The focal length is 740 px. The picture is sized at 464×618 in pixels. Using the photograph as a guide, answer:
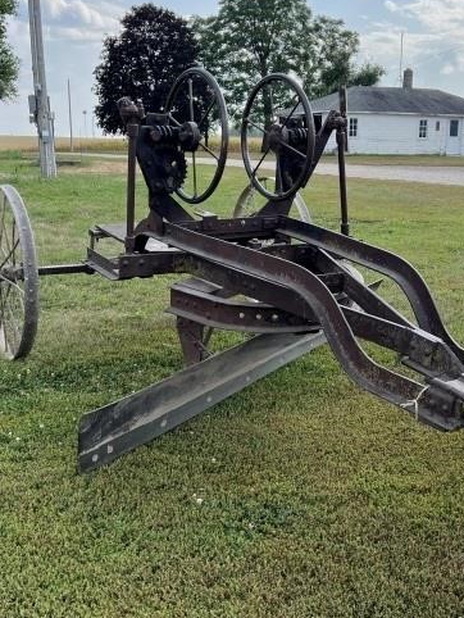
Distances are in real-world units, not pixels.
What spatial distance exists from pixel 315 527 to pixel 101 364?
2277 mm

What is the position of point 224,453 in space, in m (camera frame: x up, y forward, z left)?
(-0.69, 3.57, 0.03)

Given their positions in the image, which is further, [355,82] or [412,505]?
[355,82]

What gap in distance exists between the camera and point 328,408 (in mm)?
4074

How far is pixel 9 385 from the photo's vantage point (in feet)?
14.6

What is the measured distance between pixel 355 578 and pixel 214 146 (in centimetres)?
3124

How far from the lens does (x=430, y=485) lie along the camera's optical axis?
3.22 m

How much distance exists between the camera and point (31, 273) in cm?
420

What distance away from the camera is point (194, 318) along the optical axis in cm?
365

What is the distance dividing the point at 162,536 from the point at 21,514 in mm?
605

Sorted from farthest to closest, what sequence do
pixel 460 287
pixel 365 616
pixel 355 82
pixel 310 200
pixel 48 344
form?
pixel 355 82 → pixel 310 200 → pixel 460 287 → pixel 48 344 → pixel 365 616

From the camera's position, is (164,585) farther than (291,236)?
No

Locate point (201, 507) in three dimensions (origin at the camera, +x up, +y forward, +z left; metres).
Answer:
(-0.82, 3.09, 0.12)

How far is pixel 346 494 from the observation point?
3163 mm

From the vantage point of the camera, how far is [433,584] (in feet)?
8.40

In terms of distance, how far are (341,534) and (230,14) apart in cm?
5107

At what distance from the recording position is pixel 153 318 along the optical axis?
19.2ft

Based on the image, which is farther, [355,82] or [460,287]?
[355,82]

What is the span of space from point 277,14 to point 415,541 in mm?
51453

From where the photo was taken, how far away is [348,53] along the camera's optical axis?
5199 centimetres

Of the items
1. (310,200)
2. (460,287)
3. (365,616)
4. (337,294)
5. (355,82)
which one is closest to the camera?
(365,616)

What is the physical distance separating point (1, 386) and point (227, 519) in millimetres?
1986

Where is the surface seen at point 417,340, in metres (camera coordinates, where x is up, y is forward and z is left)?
(-0.11, 2.65, -0.67)
